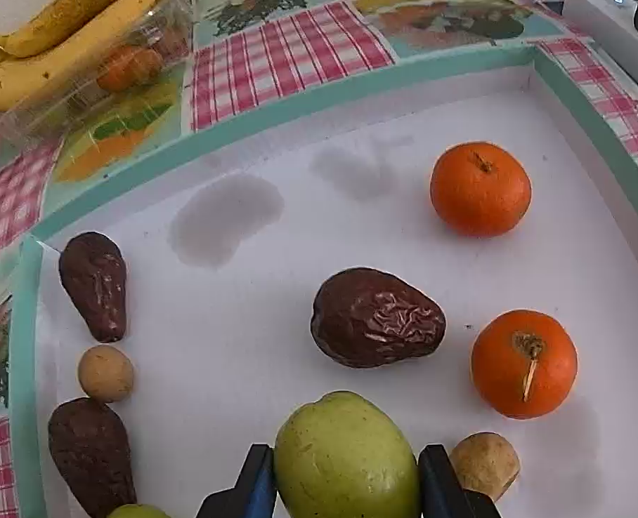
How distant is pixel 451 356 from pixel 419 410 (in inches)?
0.93

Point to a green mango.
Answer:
(349, 482)

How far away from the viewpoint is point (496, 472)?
0.367 feet

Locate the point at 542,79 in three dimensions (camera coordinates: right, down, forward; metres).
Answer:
(0.110, -0.098, 0.188)

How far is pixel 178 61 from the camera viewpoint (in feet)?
1.017

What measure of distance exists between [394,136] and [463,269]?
0.259 ft

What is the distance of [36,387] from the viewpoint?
0.180 meters

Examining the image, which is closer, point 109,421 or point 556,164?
point 109,421

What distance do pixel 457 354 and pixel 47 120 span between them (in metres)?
0.342

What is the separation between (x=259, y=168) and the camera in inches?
8.54

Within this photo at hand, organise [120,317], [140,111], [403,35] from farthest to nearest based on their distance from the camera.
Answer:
[140,111] → [403,35] → [120,317]

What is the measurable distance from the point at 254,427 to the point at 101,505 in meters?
0.073

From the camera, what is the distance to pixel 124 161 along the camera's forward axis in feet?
0.824

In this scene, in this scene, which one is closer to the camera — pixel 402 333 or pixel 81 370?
pixel 402 333

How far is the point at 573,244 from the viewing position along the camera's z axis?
16.1cm

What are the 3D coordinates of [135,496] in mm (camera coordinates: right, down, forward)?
(-81, 97, 152)

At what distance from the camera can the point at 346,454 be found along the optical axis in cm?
9.7

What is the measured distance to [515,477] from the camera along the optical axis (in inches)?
4.59
